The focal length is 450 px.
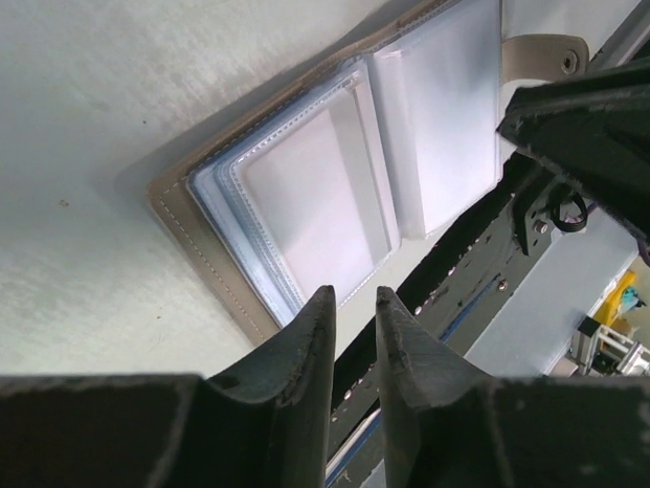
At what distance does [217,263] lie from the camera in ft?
0.517

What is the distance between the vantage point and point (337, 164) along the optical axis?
15.9 centimetres

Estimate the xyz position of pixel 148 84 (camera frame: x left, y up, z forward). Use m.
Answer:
(0.045, 0.041, 0.118)

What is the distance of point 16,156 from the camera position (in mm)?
108

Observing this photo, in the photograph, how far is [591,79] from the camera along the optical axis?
156 mm

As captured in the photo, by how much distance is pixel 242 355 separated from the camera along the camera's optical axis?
0.627 ft

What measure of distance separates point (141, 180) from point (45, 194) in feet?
0.075

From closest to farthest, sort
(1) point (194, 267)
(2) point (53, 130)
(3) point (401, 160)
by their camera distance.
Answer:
(2) point (53, 130), (1) point (194, 267), (3) point (401, 160)

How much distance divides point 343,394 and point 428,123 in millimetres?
172

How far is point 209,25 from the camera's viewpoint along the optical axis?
120 mm

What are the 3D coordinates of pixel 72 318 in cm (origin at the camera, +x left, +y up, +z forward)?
(7.3, -2.2, 13.5)

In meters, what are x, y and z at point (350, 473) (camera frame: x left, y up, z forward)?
(-0.019, -0.168, 0.327)

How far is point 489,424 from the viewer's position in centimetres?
3.1

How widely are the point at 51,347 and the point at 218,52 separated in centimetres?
9.7

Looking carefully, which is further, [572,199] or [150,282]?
[572,199]

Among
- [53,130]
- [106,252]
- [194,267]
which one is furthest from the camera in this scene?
[194,267]

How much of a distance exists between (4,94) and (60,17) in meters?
0.020

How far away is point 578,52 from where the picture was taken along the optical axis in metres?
0.185

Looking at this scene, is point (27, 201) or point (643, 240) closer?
point (27, 201)

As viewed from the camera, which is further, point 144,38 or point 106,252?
point 106,252

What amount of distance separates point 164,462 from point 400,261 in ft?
0.701

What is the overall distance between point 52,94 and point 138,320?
0.242ft

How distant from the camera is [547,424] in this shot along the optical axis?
0.030 metres
